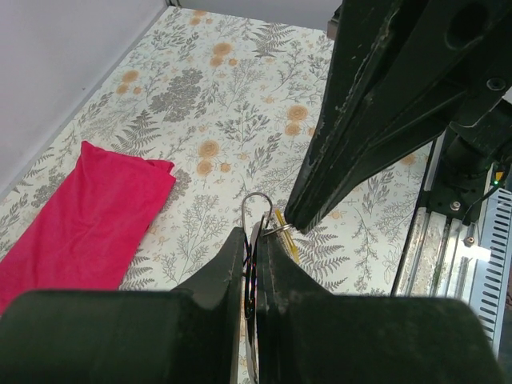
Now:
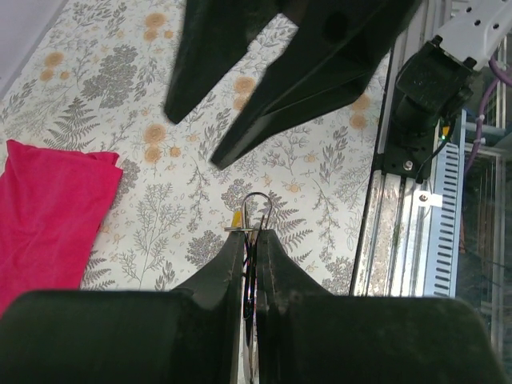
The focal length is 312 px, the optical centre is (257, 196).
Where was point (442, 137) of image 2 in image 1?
[494, 181]
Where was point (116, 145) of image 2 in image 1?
[173, 155]
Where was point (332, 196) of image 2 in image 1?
[373, 227]
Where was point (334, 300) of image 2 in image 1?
on the gripper
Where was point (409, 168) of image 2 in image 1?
[456, 208]
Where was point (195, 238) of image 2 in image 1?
hidden
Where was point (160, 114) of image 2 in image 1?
[216, 132]
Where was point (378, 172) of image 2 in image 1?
[423, 209]
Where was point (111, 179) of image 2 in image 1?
[164, 185]
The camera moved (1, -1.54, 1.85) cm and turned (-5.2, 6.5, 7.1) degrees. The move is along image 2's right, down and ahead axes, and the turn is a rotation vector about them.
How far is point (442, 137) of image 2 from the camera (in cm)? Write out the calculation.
In image 1: (494, 181)
Lens distortion: small
Without the rotation = (494, 181) rotated by (5.2, -6.5, -7.1) degrees = (440, 129)
Shift in y = 129 - 137 = -8 px, too small to triangulate
Depth ≈ 49.8 cm
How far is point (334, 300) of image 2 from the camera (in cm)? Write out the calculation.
In image 1: it moves with the camera, so can't triangulate
Depth ≈ 3.3 cm
